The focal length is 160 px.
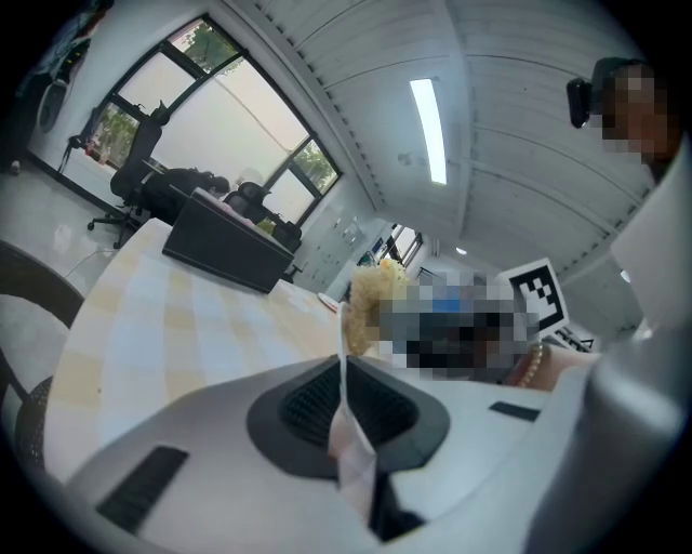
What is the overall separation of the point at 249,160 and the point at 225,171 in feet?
1.185

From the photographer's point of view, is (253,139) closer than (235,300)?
No

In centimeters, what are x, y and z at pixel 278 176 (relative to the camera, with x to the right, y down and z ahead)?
(-100.6, -151.4, 218.6)

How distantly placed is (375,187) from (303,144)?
5.309ft

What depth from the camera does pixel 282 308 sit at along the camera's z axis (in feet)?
1.009

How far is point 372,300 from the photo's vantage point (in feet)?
0.578

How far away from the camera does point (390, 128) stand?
1704 mm

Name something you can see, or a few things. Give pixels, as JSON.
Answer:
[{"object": "plate", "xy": [329, 302]}]

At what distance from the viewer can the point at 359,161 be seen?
2553 millimetres

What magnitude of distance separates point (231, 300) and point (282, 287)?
224mm

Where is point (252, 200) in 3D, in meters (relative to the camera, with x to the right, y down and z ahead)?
(-0.756, -0.619, 1.179)

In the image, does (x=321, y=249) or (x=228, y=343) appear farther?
(x=321, y=249)

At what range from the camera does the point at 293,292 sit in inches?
17.98

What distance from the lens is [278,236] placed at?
7.361 feet

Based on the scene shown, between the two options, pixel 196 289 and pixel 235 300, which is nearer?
pixel 196 289

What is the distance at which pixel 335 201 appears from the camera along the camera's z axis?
2.698 m

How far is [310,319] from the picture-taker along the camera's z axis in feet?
1.171
